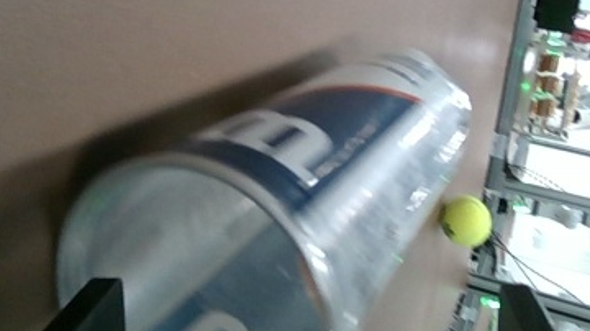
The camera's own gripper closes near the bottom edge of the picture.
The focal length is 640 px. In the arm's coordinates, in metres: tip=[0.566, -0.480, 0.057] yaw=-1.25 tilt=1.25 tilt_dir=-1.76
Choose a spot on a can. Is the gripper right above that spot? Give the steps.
Can: at (254, 240)
Spot straight below the gripper: (312, 319)
Gap right in the picture ≈ 0.007 m (as if seen from straight overhead; perspective puts the point's pixel left of the landing spot)
Gap up in the picture ≈ 0.016 m
Picture right, in the arm's axes = (cos(yaw), sin(yaw)) = (cos(-1.25), sin(-1.25)) = (0.315, -0.949)
Picture up, in the arm's axes = (-sin(yaw), cos(yaw)) = (0.949, 0.315)
Move = gap right × picture right + gap up × picture up = 0.007 × (0.315, -0.949) + 0.016 × (0.949, 0.315) = (0.017, -0.002) m
Goal = tip + move = (0.566, -0.480) + (0.017, -0.002) = (0.583, -0.482) m
Length of the move = √(0.017² + (-0.002)²) = 0.017 m
Lined up (within 0.02 m)? 0.017 < 0.02, so yes
